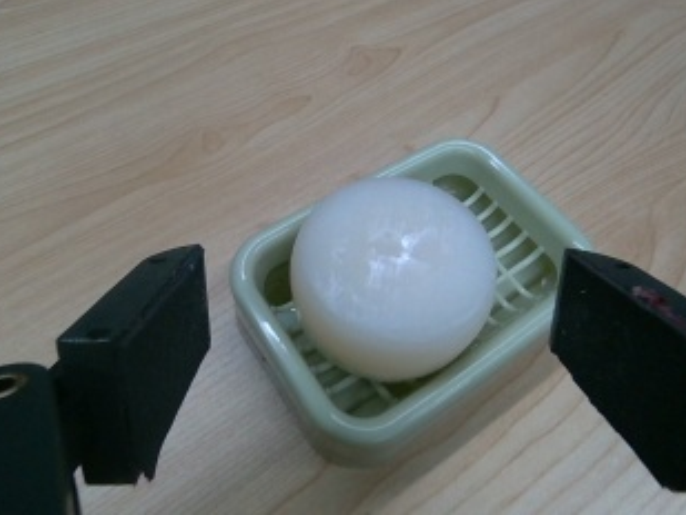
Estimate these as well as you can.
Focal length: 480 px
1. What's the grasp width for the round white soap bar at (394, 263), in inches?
2.5 inches.
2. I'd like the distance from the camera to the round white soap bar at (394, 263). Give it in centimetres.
14.5 centimetres.
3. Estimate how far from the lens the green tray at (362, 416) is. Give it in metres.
0.152 metres.
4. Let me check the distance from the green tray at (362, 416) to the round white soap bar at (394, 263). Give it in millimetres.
50 millimetres.
